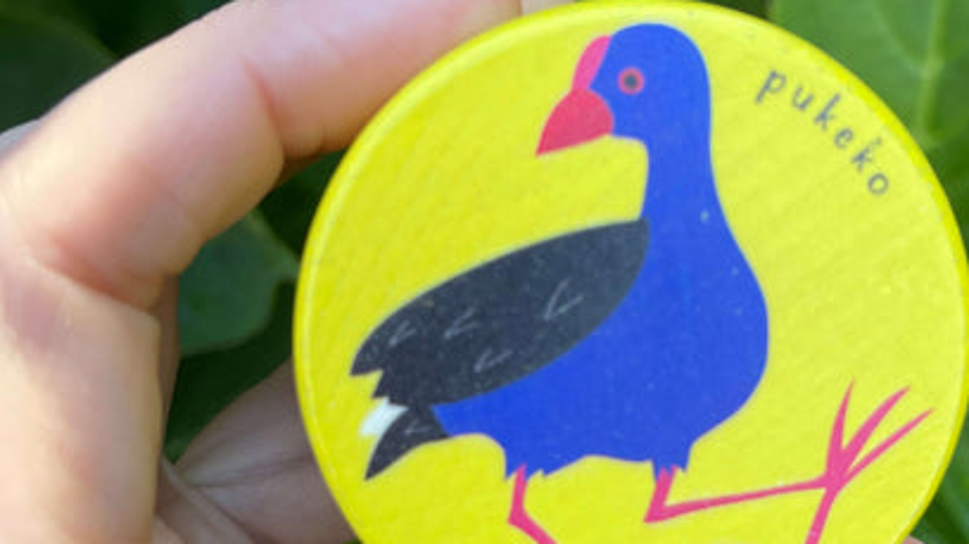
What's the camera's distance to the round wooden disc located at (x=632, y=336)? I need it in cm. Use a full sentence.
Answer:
In this image, the depth of the round wooden disc located at (x=632, y=336) is roughly 19.2cm.
